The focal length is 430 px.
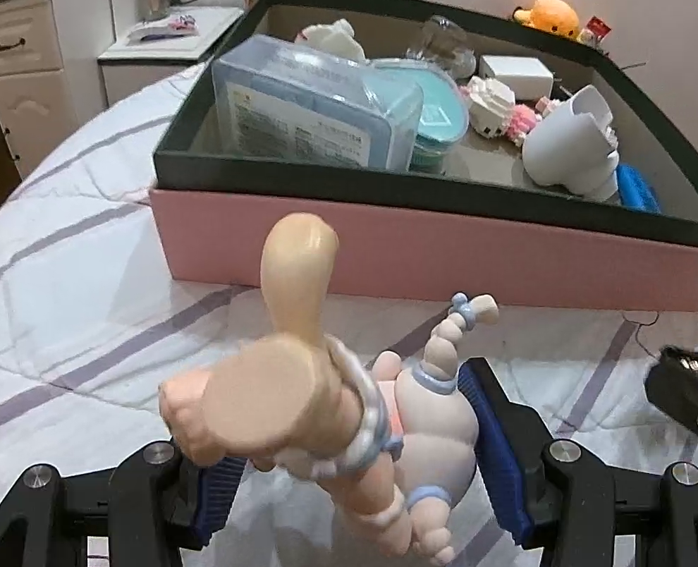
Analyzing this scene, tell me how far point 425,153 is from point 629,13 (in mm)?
1407

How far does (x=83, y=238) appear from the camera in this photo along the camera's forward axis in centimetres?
16.9

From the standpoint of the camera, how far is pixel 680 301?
0.18 metres

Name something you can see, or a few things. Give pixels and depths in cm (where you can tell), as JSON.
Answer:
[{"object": "white cup", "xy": [572, 144], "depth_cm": 19.8}, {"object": "clear blue case", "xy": [297, 109]}, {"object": "pink box", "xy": [438, 250], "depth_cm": 15.2}]

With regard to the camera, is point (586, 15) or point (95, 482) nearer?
point (95, 482)

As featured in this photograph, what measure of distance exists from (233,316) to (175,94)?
179 millimetres

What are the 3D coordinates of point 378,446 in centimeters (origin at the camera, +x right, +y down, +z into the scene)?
(0.5, 2.9, 7.3)

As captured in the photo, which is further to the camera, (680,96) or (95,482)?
(680,96)

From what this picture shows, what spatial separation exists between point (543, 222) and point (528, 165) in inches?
3.95

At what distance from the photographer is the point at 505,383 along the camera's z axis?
0.509 ft

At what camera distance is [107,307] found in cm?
15.1

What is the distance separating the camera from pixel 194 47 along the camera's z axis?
3.000 feet

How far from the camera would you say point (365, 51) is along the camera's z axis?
0.993ft

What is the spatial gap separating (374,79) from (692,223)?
14.9 cm

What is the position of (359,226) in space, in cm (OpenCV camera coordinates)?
(0.3, -1.9, 14.2)

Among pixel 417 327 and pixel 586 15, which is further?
pixel 586 15

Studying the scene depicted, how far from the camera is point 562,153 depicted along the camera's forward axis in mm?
205

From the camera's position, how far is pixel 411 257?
0.508ft
